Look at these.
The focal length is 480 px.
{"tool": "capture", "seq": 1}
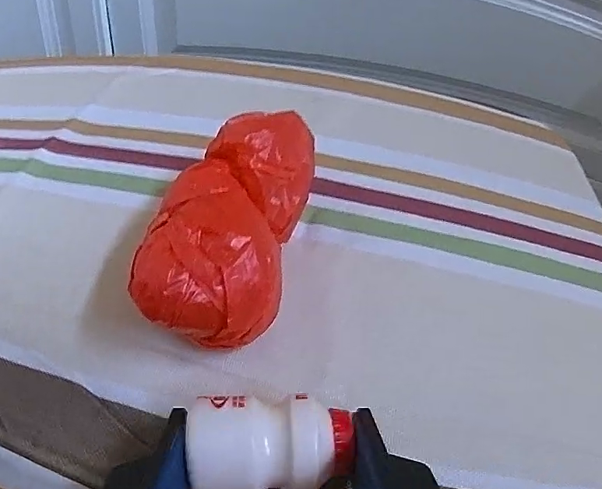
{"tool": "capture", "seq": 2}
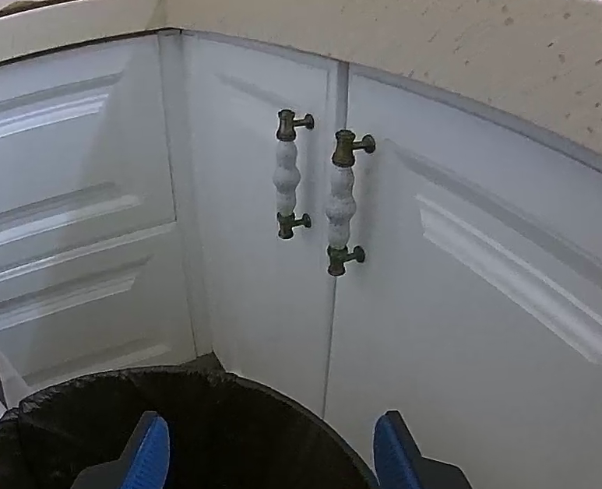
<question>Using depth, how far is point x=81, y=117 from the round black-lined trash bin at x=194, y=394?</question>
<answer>Approximately 47.9 centimetres.</answer>
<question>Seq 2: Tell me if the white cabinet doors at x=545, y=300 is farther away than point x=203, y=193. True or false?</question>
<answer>False</answer>
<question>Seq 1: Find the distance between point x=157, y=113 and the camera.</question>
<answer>About 24.9 centimetres from the camera.</answer>
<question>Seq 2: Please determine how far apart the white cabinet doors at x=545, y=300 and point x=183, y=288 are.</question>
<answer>Around 69.6 centimetres, point to point.</answer>
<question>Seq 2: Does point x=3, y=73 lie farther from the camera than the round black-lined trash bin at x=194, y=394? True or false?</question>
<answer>True</answer>
